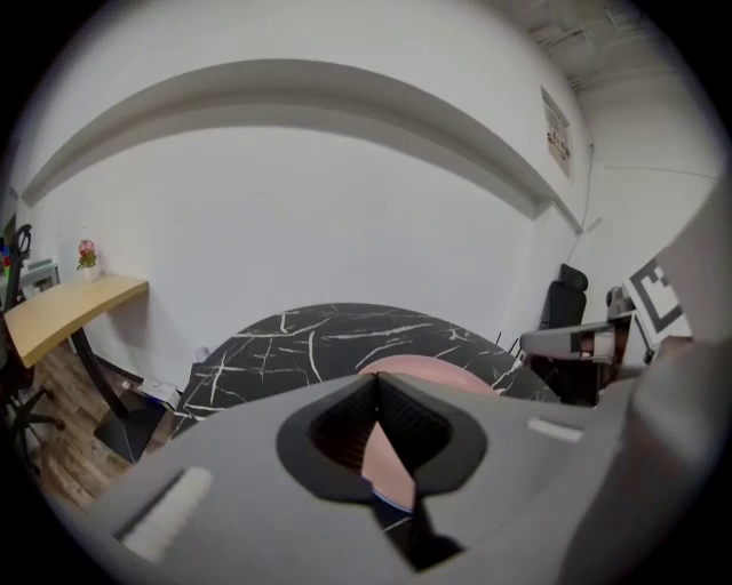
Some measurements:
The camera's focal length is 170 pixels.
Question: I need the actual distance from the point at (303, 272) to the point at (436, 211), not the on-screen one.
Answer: The 3D distance between the point at (303, 272) and the point at (436, 211) comes to 22.0 inches.

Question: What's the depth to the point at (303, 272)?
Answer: From where the picture was taken, the point at (303, 272) is about 22.8 inches away.

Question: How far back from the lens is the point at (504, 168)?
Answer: The point at (504, 168) is at a depth of 23.5 inches.

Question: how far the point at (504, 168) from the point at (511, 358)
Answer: Measured point to point, the point at (504, 168) and the point at (511, 358) are 33.6 inches apart.

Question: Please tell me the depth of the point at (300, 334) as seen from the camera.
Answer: The point at (300, 334) lies at roughly 15.7 inches from the camera.

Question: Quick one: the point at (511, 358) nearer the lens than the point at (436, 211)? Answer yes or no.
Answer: yes

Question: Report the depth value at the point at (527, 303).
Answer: The point at (527, 303) has a depth from the camera of 31.9 inches.

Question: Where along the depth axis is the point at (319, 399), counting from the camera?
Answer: Seen from the camera, the point at (319, 399) lies at a depth of 2.9 inches.

